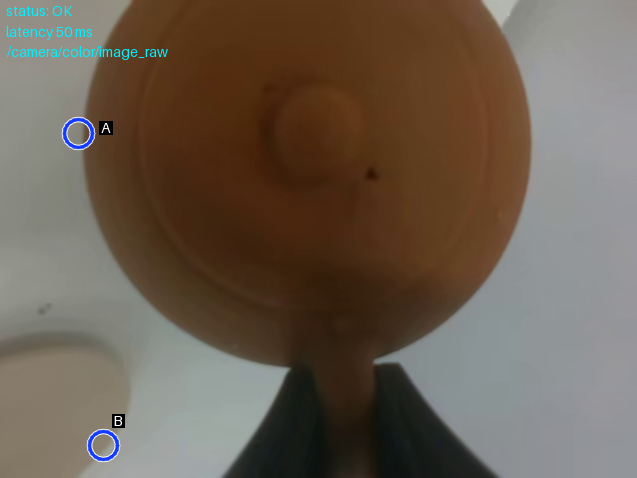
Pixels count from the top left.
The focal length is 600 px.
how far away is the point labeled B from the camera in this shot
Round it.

30 cm.

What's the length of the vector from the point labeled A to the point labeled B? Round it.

17 cm.

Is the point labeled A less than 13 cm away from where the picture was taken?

Nope.

